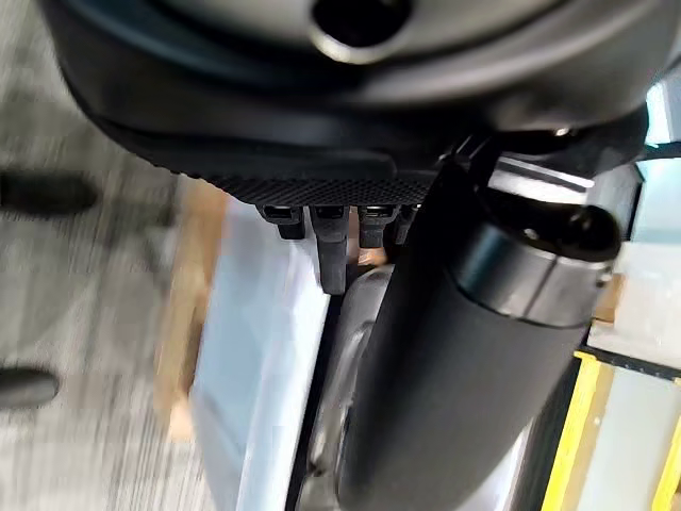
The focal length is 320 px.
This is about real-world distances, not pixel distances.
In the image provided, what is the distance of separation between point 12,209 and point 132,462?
1.570 feet

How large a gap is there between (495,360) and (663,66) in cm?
5.0

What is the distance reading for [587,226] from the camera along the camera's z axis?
0.057 metres

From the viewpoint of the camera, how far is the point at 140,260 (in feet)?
1.827

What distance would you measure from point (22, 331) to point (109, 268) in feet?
0.479

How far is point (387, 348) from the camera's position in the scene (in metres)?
0.070

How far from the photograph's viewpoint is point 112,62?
0.045 metres

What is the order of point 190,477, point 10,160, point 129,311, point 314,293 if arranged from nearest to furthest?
point 314,293
point 10,160
point 129,311
point 190,477

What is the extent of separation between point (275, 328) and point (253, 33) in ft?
0.666

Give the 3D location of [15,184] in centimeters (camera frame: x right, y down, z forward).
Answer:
(-46.7, -11.4, 43.4)

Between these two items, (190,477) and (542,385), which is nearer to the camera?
(542,385)

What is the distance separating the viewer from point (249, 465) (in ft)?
0.785

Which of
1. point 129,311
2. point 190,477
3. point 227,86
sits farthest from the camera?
point 190,477

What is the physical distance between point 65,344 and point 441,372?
2.210 ft

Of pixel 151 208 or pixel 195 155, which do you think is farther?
pixel 151 208

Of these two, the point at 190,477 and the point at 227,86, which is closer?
the point at 227,86

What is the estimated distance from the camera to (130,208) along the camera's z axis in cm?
53.5

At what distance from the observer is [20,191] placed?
0.435 meters

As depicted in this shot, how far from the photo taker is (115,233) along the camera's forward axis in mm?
530

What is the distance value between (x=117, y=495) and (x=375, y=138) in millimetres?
832

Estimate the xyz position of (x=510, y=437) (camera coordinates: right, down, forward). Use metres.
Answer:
(0.032, 0.035, 0.068)

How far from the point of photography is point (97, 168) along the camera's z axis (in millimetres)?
502

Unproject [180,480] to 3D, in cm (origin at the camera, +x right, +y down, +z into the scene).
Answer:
(-36.3, 43.8, 66.4)
